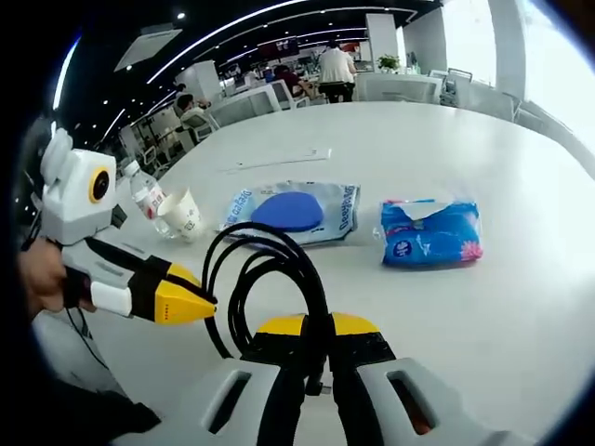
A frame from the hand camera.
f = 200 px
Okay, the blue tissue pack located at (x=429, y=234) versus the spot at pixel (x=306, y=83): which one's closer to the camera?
The blue tissue pack located at (x=429, y=234) is closer.
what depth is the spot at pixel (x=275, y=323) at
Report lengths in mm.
Estimated at 93 mm.
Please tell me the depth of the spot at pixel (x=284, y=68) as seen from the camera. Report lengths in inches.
Roughly 77.4 in from the viewpoint.
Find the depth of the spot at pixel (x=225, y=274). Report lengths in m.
Looks like 0.253 m.
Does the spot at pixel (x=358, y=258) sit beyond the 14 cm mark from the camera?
Yes.
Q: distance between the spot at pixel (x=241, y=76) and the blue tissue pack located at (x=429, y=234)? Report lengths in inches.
Approximately 153.1 in.
